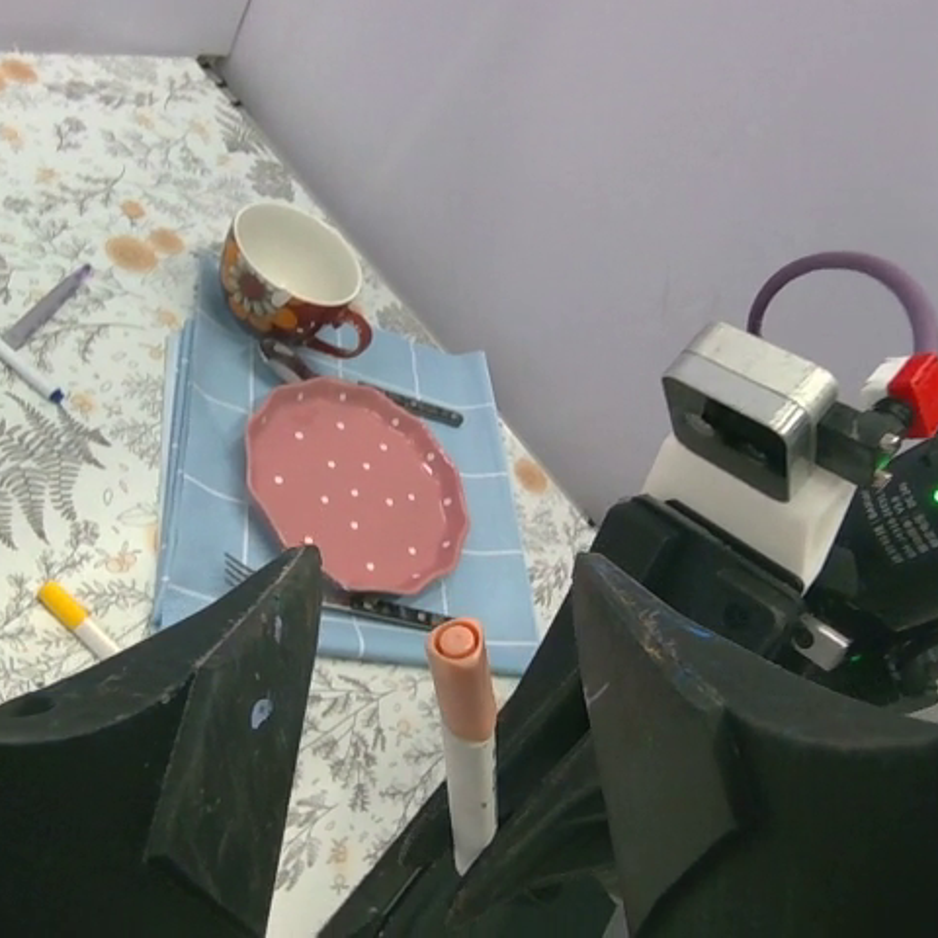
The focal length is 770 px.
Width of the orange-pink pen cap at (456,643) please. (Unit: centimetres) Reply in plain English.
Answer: The orange-pink pen cap at (456,643) is approximately 1.2 centimetres in width.
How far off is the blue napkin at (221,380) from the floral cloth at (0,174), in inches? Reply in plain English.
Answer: The blue napkin at (221,380) lies at a distance from the floral cloth at (0,174) of about 9.2 inches.
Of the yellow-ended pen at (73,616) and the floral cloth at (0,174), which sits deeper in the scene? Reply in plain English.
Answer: Between the yellow-ended pen at (73,616) and the floral cloth at (0,174), the greater distance from the camera belongs to the floral cloth.
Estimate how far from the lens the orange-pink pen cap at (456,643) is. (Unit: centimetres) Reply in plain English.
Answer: The distance from the camera to the orange-pink pen cap at (456,643) is 15.3 centimetres.
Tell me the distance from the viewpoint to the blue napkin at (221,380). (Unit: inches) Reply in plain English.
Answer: From the lens, the blue napkin at (221,380) is about 23.4 inches away.
